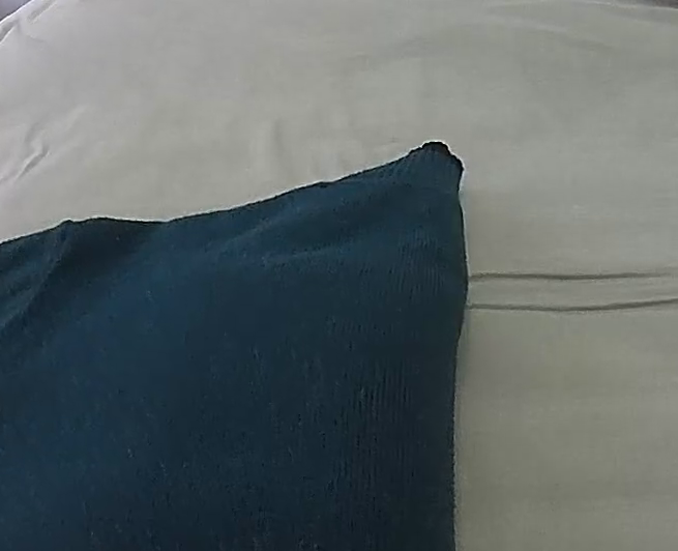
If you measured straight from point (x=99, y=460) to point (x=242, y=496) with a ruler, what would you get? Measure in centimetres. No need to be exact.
That's roughly 5 cm.
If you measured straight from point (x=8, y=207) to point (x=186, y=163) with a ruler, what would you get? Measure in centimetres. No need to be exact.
That's roughly 11 cm.
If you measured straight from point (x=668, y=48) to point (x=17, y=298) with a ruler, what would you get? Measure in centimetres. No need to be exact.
That's roughly 45 cm.
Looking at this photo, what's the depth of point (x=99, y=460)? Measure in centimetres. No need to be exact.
Point (x=99, y=460) sits about 18 cm away.
